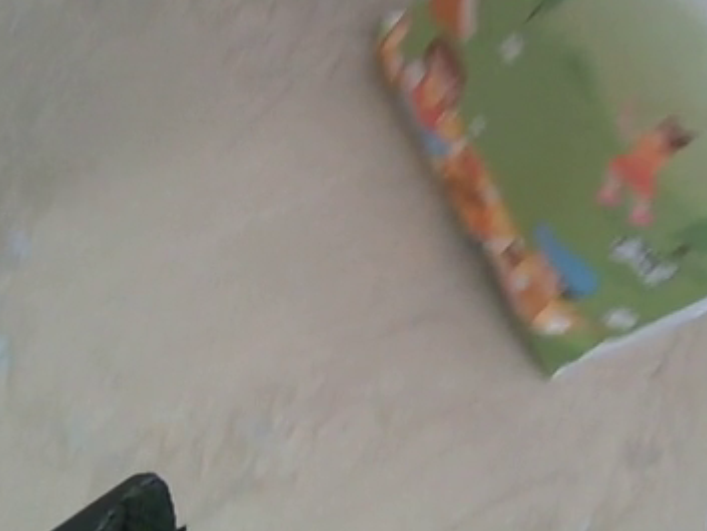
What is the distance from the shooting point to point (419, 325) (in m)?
0.373

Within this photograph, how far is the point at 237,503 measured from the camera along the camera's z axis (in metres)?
0.322

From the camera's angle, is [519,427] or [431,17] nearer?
[431,17]

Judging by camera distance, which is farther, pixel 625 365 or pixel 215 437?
pixel 625 365

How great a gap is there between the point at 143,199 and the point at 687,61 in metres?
0.228

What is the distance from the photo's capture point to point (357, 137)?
0.391 meters

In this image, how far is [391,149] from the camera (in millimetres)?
396

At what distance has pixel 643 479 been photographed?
391 mm

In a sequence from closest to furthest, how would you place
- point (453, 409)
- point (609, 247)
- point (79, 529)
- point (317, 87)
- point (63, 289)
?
point (79, 529) → point (609, 247) → point (63, 289) → point (453, 409) → point (317, 87)

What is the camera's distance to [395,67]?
14.63 inches

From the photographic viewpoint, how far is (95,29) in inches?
14.19

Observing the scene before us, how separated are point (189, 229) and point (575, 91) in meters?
0.176

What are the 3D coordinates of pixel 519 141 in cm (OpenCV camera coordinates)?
(6.7, -5.0, 31.0)

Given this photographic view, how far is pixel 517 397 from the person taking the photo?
38.0 cm

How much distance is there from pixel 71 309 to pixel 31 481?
0.066m

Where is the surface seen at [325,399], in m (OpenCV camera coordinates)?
(-0.012, 0.058, 0.347)

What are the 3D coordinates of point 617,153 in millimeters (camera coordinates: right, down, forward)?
(92, -39, 262)

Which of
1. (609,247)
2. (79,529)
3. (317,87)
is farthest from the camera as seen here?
(317,87)

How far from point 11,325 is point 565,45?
232 mm

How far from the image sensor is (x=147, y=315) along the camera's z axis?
13.05 inches

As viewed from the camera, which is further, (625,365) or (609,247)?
(625,365)

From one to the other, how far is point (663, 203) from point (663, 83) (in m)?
0.047

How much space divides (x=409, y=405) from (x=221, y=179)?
134 mm
